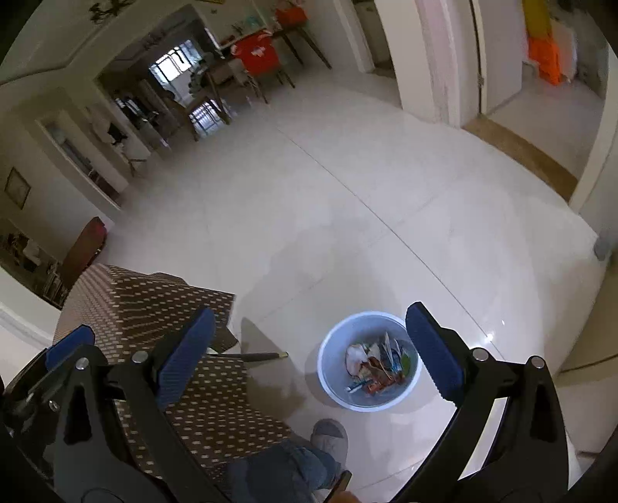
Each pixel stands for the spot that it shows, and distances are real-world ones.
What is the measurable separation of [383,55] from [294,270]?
2618 mm

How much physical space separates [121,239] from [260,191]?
194.9 centimetres

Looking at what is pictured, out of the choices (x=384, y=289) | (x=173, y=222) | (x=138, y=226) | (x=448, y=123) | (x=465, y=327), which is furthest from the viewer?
(x=138, y=226)

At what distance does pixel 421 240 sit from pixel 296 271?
0.554m

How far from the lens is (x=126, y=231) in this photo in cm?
212.1

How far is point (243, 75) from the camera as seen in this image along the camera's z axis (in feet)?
10.950

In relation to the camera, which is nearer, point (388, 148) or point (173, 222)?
point (388, 148)

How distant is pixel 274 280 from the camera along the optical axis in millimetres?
1057

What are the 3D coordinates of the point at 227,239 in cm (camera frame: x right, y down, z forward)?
(-47.8, -0.2, 133.3)

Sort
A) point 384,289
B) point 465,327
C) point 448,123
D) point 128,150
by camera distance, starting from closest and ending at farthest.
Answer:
point 465,327 → point 384,289 → point 448,123 → point 128,150

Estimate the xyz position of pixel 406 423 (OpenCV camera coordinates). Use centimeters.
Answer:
(32.0, 60.6, 56.1)

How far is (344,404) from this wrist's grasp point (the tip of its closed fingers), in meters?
0.480

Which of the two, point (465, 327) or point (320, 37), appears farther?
point (320, 37)

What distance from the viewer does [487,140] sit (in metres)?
1.031

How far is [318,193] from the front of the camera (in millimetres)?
1260

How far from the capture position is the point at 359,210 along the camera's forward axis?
110.0 centimetres

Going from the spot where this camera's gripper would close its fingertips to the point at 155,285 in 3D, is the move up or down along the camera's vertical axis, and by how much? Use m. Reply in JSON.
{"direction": "down", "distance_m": 0.033}

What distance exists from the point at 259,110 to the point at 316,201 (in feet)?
5.790

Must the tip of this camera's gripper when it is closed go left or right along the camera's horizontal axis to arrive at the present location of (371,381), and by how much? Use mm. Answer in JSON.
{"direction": "right", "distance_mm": 197}

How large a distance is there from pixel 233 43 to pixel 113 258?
374.6 cm

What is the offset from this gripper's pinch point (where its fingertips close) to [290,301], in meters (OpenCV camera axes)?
(-0.080, 0.224, 0.843)

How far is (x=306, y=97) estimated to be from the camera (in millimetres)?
2084

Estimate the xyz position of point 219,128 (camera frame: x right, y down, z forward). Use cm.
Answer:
(-108.9, -134.0, 250.8)

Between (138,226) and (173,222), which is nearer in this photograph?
(173,222)

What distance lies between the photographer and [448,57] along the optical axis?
820 millimetres

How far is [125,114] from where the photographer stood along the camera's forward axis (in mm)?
3051

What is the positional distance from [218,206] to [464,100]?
174.1cm
